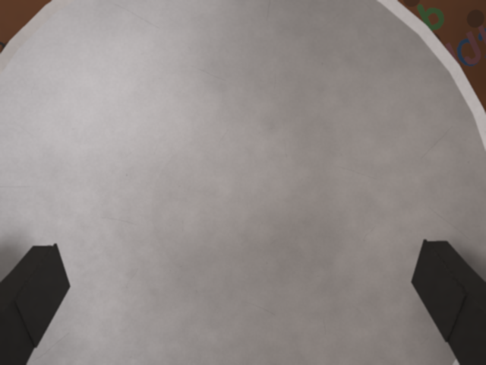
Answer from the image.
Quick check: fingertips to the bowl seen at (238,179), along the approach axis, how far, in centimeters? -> 3.9cm.
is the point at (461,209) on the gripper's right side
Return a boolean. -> True
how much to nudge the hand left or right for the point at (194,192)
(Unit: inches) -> 0.7in to the left.
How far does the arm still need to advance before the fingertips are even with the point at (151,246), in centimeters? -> 2.9cm.
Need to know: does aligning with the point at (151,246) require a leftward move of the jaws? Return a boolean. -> True
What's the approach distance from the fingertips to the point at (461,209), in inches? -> 0.2in.
